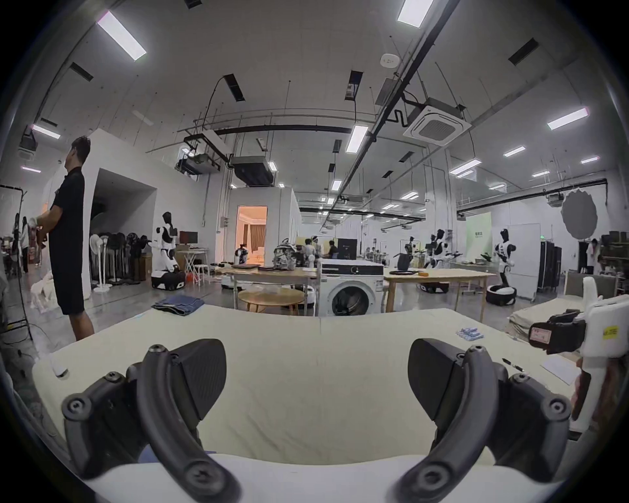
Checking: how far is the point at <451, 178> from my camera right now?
19.1 ft
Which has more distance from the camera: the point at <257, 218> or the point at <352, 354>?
the point at <257, 218>
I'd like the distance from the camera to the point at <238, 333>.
2.6 ft
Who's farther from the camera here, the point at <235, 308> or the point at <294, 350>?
the point at <235, 308>
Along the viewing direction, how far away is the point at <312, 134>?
20.8 ft
